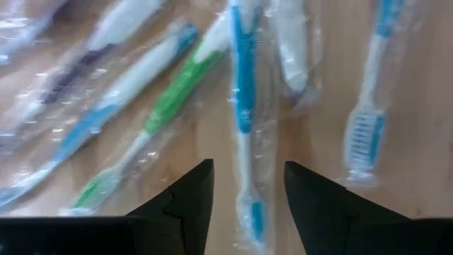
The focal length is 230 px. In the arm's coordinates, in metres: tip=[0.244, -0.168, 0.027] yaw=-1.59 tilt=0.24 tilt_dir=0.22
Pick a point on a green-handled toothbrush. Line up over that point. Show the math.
Green-handled toothbrush: at (166, 106)
Spot straight below the gripper: (248, 158)
Offset right in the image ≈ -0.046 m
Offset up in the image ≈ 0.030 m
Image right, in the arm's axes = (cos(yaw), sin(yaw)) = (cos(-1.59), sin(-1.59)) = (-0.019, -1.000)
Image up, in the arm's axes = (-sin(yaw), cos(yaw)) = (1.000, -0.019)
Move = offset right × image right + offset up × image up = -0.046 × (-0.019, -1.000) + 0.030 × (1.000, -0.019) = (0.031, 0.045) m
Target = tip + move = (0.244, -0.168) + (0.031, 0.045) = (0.275, -0.123) m
Distance to move = √(0.031² + 0.045²) = 0.055 m
Lined up to begin with (within 0.02 m)? 0.055 ≥ 0.02, so no
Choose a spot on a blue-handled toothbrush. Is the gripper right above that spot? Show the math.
Blue-handled toothbrush: at (242, 106)
Spot straight below the gripper: (248, 158)
Offset right in the image ≈ -0.004 m
Offset up in the image ≈ 0.030 m
Image right, in the arm's axes = (cos(yaw), sin(yaw)) = (cos(-1.59), sin(-1.59)) = (-0.019, -1.000)
Image up, in the arm's axes = (-sin(yaw), cos(yaw)) = (1.000, -0.019)
Move = offset right × image right + offset up × image up = -0.004 × (-0.019, -1.000) + 0.030 × (1.000, -0.019) = (0.030, 0.003) m
Target = tip + move = (0.244, -0.168) + (0.030, 0.003) = (0.274, -0.165) m
Distance to move = √(0.030² + 0.003²) = 0.030 m
Lined up (within 0.02 m)? 0.030 ≥ 0.02, so no
